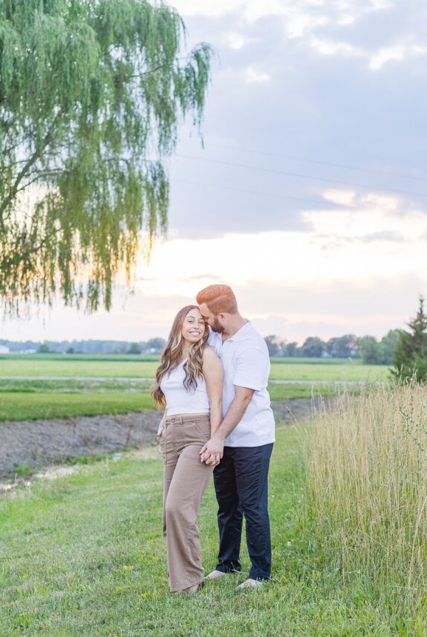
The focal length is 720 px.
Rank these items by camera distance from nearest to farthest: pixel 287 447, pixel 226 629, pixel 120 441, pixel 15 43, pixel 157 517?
1. pixel 226 629
2. pixel 157 517
3. pixel 15 43
4. pixel 287 447
5. pixel 120 441

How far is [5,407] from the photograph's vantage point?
1844 centimetres

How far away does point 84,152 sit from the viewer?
12824 mm

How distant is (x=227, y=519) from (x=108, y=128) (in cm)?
990

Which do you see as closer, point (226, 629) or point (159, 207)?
point (226, 629)

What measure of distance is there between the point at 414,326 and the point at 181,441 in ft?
42.8

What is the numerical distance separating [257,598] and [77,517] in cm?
414

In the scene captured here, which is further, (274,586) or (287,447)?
(287,447)

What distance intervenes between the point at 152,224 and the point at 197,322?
944cm

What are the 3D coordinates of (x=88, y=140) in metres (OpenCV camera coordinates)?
(-2.24, -3.17, 12.84)

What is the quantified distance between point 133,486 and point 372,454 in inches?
210

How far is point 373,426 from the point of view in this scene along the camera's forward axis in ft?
20.7

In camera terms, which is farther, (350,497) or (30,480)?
(30,480)

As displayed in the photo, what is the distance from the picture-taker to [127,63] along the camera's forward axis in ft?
45.6

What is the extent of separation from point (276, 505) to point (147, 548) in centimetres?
182

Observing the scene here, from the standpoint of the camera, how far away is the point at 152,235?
46.7ft

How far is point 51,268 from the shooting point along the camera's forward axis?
43.5 ft

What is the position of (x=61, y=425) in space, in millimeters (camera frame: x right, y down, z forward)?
(-3601, 2533, 17246)

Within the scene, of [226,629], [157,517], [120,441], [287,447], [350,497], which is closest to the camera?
[226,629]

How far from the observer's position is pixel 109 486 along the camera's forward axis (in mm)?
10692

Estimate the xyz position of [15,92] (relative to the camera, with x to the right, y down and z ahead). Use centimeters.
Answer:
(-329, -375, 1196)

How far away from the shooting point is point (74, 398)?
22.7 m

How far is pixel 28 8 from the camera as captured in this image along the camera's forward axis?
38.8 feet
